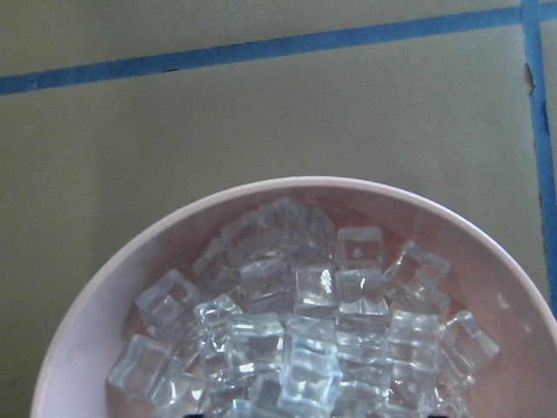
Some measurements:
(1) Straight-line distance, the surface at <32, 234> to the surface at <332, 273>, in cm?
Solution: Close to 17.6 centimetres.
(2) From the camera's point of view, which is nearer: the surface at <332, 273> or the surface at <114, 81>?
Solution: I'd say the surface at <332, 273>.
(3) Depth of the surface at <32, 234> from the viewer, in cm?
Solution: That's 23.4 centimetres.
